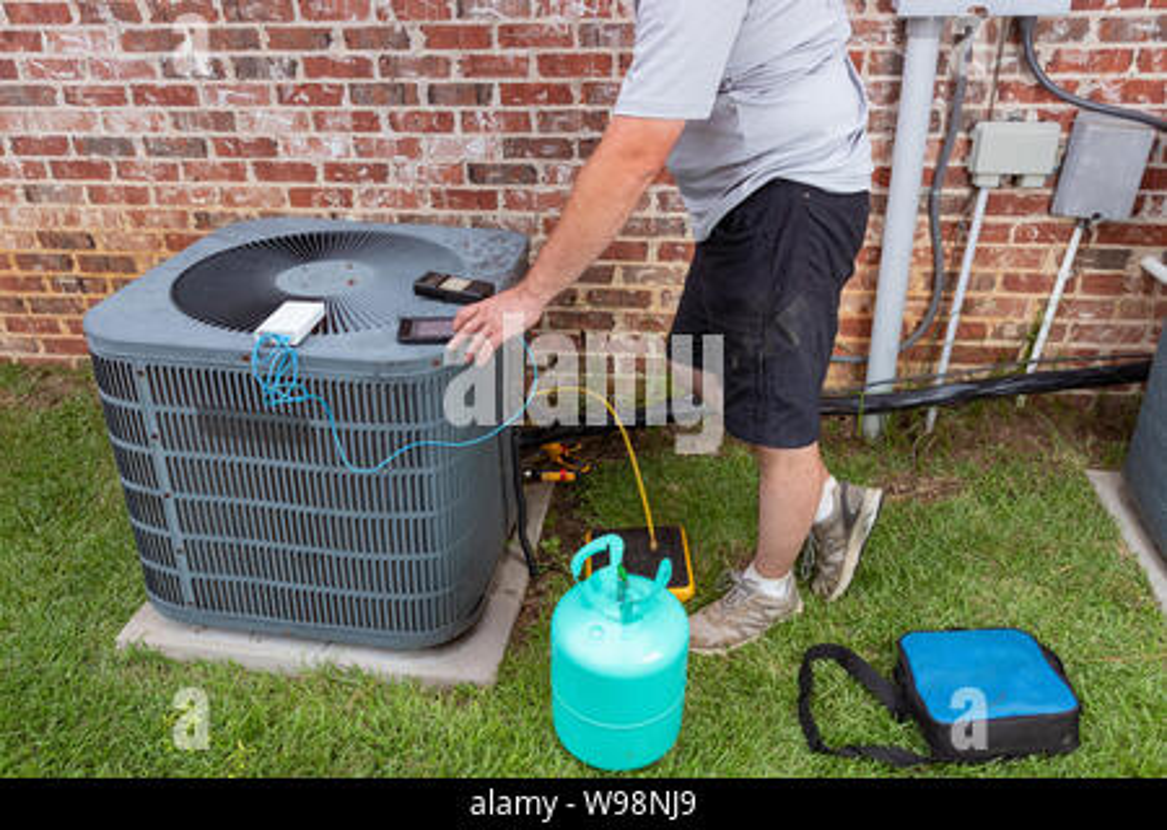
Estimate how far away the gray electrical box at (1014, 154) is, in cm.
253.1
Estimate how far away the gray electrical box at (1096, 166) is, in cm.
251.8
